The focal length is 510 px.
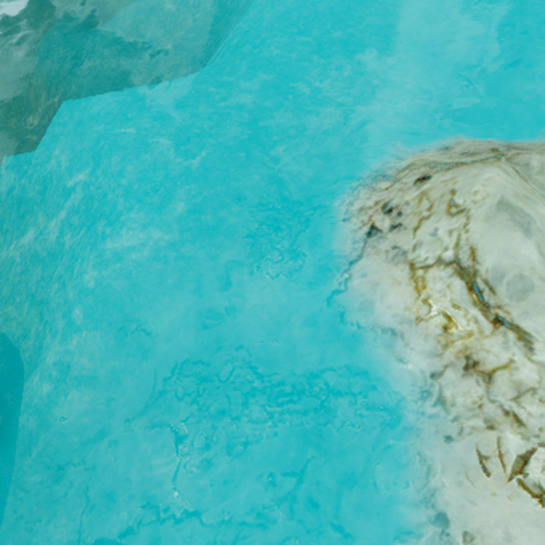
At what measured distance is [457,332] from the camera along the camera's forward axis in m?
4.76

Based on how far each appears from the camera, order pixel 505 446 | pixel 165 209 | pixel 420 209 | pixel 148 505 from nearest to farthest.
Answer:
1. pixel 505 446
2. pixel 148 505
3. pixel 420 209
4. pixel 165 209

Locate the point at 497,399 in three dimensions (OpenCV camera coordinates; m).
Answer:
(1.88, 1.08, 4.37)

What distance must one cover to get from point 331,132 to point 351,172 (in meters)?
1.06

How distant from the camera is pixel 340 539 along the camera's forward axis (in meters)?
4.32

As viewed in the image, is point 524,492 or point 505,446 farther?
point 505,446

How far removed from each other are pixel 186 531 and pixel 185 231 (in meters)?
3.52

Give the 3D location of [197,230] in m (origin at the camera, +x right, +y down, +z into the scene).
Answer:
(-0.96, -0.52, 6.50)

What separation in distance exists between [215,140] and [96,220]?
203 cm

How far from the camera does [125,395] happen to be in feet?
18.9

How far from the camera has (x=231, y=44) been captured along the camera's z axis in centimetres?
931

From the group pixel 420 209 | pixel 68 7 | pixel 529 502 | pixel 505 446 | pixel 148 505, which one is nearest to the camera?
pixel 529 502

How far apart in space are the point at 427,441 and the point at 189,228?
3748mm

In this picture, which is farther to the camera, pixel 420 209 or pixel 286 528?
pixel 420 209

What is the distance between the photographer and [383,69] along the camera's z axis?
7998 mm

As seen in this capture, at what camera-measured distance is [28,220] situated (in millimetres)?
8545

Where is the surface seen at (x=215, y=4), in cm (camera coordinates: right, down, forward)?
(-148, -674, 1328)

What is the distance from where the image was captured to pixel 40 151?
8.54 m

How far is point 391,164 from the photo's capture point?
6373mm

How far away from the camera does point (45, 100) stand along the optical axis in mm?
15348

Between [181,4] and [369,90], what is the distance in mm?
8620

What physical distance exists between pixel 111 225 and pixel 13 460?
3183mm

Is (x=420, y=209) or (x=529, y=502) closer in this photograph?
(x=529, y=502)
